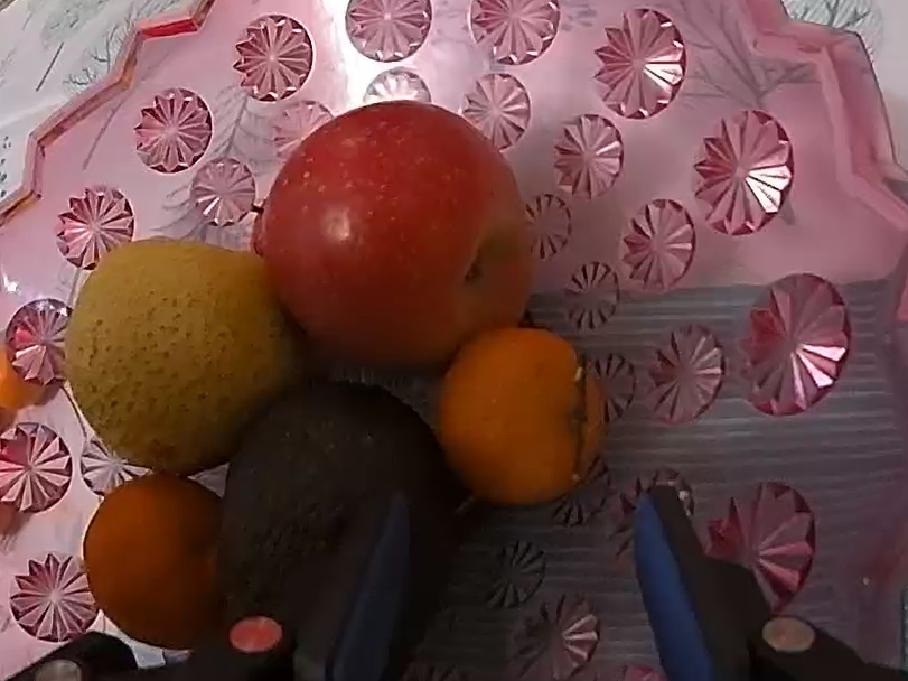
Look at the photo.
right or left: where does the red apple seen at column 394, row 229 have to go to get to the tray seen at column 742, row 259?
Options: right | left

right

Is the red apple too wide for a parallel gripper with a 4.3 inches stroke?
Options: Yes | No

No

